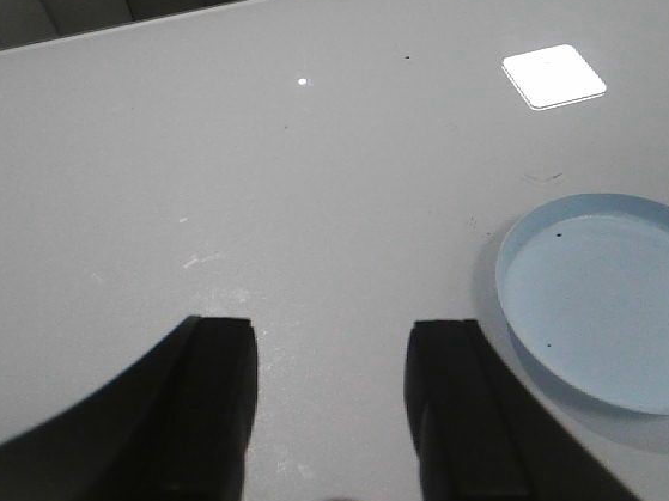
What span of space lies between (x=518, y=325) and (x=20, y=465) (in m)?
0.405

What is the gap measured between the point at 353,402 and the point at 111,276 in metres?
0.229

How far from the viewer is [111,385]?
8.8 cm

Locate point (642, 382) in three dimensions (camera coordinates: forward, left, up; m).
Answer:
(0.404, -0.208, -0.089)

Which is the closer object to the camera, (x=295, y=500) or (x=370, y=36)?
(x=295, y=500)

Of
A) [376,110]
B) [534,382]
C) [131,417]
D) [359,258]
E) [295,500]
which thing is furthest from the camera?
[376,110]

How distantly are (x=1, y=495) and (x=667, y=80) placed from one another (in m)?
0.673

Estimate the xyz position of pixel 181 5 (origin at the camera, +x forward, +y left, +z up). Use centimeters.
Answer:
(95.9, 25.3, 40.6)

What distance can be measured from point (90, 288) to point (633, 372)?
1.362ft

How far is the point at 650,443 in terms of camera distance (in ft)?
1.254

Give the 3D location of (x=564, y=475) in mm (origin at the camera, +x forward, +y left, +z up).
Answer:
(75, -29, -28)

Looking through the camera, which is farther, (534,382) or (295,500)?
(534,382)

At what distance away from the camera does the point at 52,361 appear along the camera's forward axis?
1.471ft

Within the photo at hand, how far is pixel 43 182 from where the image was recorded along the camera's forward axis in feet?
1.853

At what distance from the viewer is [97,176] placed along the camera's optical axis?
22.26 inches

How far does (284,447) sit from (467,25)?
513 millimetres

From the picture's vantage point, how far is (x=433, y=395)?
9.3 cm

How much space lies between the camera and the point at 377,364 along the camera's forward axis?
16.85 inches

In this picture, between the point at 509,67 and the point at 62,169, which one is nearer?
the point at 62,169

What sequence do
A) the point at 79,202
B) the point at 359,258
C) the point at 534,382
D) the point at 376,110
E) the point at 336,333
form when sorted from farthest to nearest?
1. the point at 376,110
2. the point at 79,202
3. the point at 359,258
4. the point at 336,333
5. the point at 534,382

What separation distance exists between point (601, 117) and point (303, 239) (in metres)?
0.314

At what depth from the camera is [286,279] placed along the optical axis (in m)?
0.477

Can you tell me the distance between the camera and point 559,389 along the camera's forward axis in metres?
0.407
